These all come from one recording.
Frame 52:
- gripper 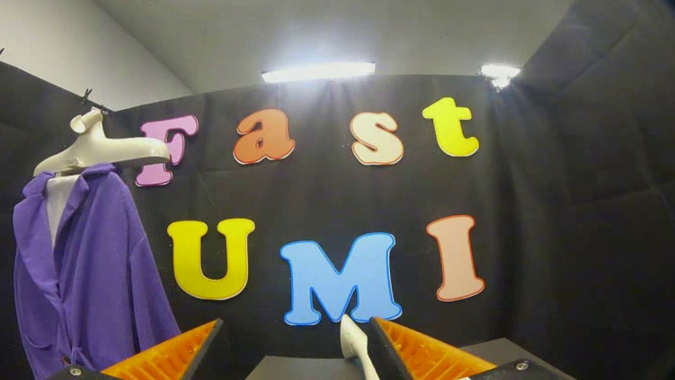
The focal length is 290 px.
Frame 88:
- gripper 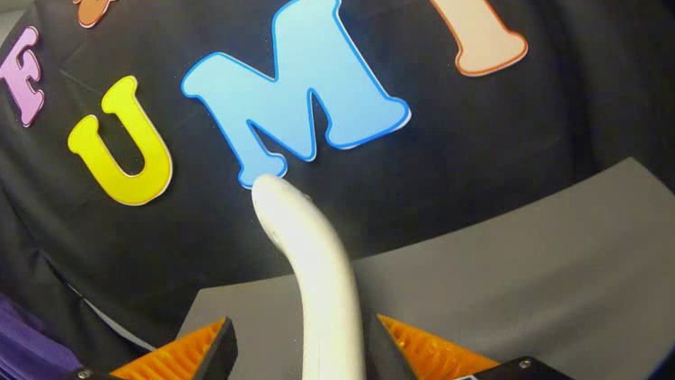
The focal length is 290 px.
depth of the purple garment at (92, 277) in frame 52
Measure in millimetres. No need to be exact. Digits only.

303

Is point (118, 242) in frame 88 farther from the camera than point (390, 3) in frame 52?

No.

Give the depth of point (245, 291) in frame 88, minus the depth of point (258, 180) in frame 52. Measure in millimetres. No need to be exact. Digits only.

-641

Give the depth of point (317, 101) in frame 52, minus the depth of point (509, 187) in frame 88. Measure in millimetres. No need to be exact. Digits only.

526

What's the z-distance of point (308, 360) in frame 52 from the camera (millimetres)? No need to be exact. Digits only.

518

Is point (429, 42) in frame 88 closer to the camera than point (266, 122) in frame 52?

Yes.

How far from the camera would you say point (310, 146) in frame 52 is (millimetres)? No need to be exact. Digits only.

1016

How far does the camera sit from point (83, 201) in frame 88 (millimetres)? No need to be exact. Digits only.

609

